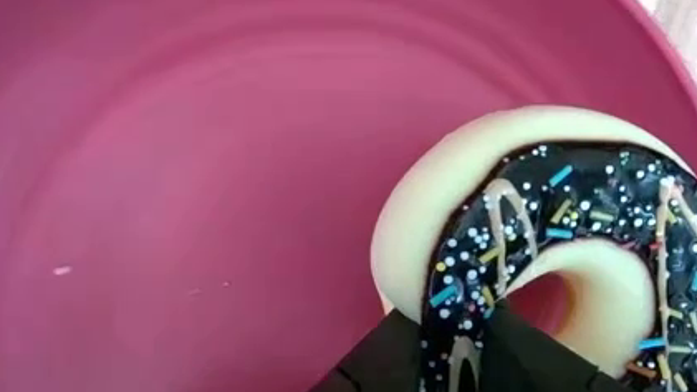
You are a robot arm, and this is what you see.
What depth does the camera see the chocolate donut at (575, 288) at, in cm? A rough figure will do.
Close to 11cm.

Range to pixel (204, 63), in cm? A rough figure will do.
About 12cm.

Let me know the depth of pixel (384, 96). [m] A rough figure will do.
It's 0.12m away.

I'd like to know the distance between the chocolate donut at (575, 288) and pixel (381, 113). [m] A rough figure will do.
About 0.06m, straight-line.

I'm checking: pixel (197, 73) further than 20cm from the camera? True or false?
False.

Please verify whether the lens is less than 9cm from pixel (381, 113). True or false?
False.

